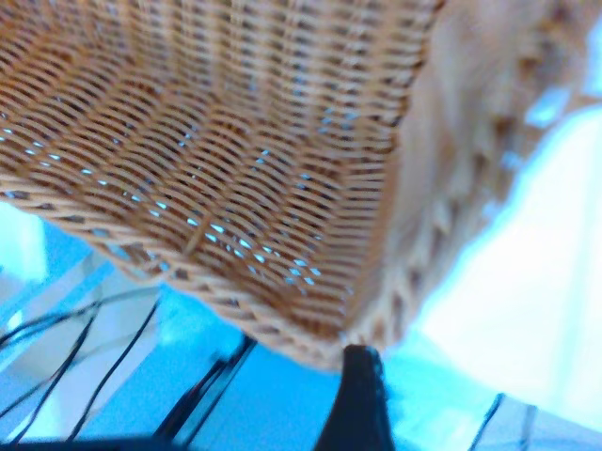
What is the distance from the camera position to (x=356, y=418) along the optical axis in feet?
0.314

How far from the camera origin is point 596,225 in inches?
11.83

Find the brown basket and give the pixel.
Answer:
[235, 160]

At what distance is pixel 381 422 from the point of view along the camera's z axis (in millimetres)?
94

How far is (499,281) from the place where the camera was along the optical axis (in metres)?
0.344

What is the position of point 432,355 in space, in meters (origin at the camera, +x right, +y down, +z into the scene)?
(0.094, 0.086, 0.395)

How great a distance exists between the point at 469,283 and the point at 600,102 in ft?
0.433

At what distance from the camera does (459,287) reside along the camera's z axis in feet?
1.176

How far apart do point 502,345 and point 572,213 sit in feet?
0.351

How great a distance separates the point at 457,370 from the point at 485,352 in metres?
0.027

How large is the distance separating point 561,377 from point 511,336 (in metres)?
0.041

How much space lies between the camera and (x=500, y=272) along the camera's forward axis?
340mm

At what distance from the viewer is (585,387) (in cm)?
36.2

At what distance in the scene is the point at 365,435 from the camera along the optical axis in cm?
9.1

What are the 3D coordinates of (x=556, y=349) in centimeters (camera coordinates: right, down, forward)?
(16.0, 7.3, 35.4)
